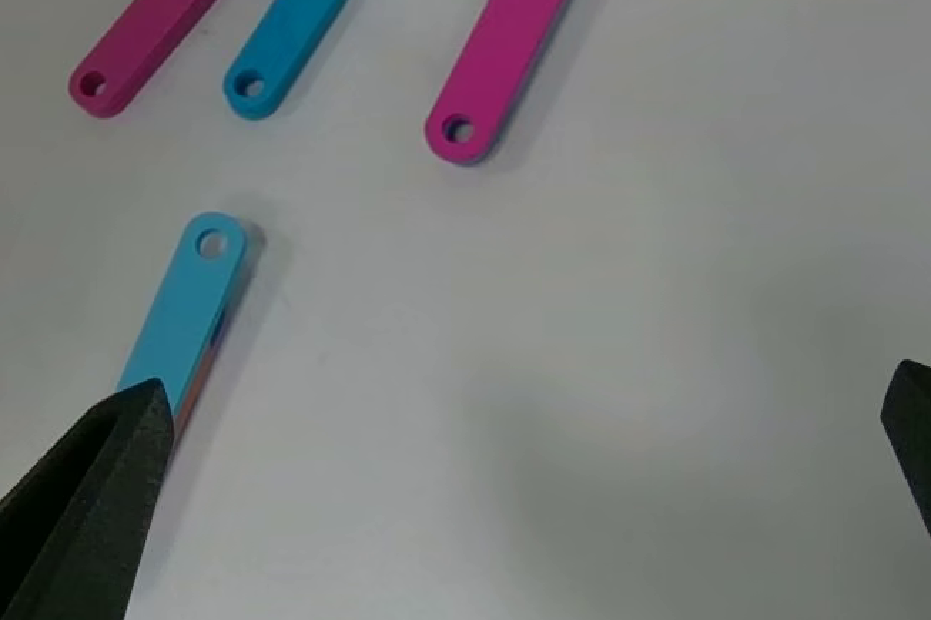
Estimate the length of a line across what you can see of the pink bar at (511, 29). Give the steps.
Actual size ≈ 2.1 cm
Endpoints: (480, 13), (543, 45)
Size in pixels = √((543 - 480)² + (45 - 13)²) = 71 px
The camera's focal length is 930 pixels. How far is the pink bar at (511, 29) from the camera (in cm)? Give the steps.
Depth = focal length · actual size / size in pixels = 930 · 2.1 / 71 = 27.5 cm
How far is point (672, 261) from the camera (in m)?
0.27
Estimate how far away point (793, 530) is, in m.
0.25
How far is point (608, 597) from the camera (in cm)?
25.3
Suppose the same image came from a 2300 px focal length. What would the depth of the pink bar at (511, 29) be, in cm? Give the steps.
Depth = focal length · actual size / size in pixels = 2300 · 2.1 / 71 = 68.0 cm
